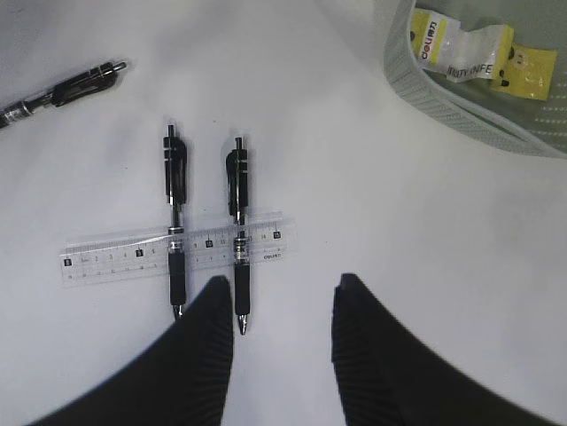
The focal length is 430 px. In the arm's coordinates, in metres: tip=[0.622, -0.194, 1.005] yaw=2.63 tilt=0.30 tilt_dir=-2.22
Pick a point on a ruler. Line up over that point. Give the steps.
Ruler: pixel (133, 256)
Spot straight below the gripper: (263, 192)
Error right in the picture ≈ -0.096 m
Error up in the picture ≈ -0.045 m
Picture right, in the arm's axes = (cos(yaw), sin(yaw)) = (cos(2.63), sin(2.63)) = (-0.872, 0.490)
Picture up, in the arm's axes = (-sin(yaw), cos(yaw)) = (-0.490, -0.872)
Move = error right · picture right + error up · picture up = -0.096 · (-0.872, 0.490) + (-0.045) · (-0.490, -0.872) = (0.106, -0.008) m
Goal = tip + move = (0.622, -0.194) + (0.106, -0.008) = (0.728, -0.202) m
Length of the move = √(0.106² + (-0.008)²) = 0.106 m
Lined up to begin with (within 0.02 m)? 0.106 ≥ 0.02, so no
